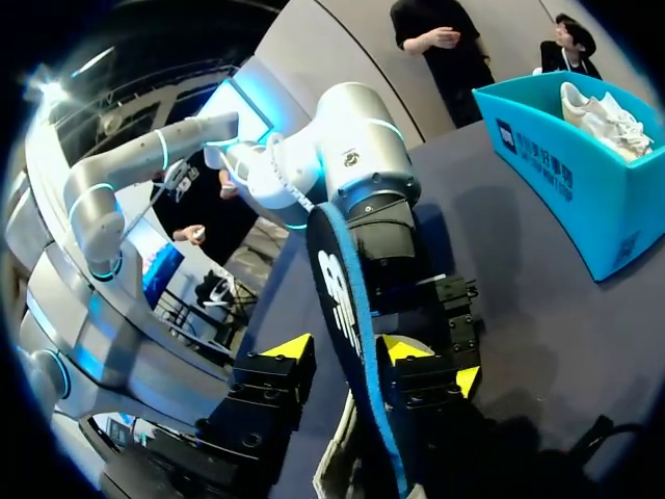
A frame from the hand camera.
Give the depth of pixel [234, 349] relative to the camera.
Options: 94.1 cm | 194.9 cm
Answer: 194.9 cm
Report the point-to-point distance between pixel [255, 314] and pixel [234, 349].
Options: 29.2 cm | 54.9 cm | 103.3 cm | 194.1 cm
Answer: 194.1 cm
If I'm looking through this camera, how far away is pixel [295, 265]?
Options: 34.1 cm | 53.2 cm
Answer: 53.2 cm
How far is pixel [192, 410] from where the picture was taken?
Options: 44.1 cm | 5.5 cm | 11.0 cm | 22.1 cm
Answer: 44.1 cm
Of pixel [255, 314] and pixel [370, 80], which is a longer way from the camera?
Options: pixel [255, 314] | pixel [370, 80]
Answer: pixel [370, 80]
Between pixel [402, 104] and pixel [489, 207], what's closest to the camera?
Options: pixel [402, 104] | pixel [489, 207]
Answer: pixel [489, 207]
